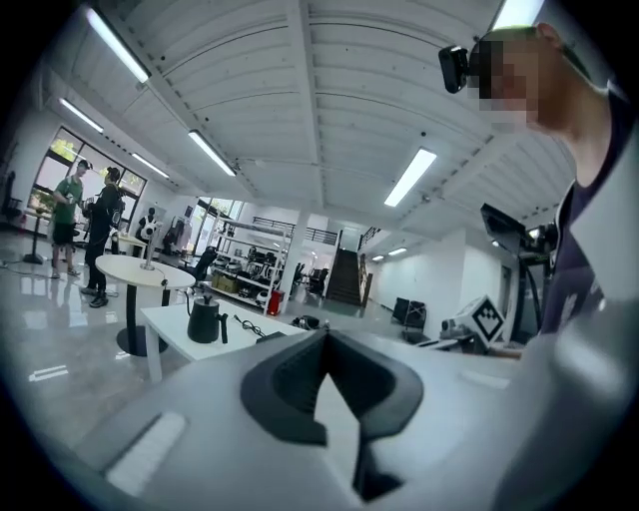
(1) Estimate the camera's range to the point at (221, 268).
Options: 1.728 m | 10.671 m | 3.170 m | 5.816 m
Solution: 3.170 m
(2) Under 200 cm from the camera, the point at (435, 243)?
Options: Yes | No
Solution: No
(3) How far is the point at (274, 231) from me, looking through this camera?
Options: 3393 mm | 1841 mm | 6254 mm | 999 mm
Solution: 3393 mm
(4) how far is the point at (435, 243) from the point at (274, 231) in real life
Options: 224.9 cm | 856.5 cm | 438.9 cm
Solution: 438.9 cm
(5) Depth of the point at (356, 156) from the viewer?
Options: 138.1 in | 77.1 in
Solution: 77.1 in
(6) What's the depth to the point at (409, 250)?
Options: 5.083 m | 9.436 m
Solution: 5.083 m
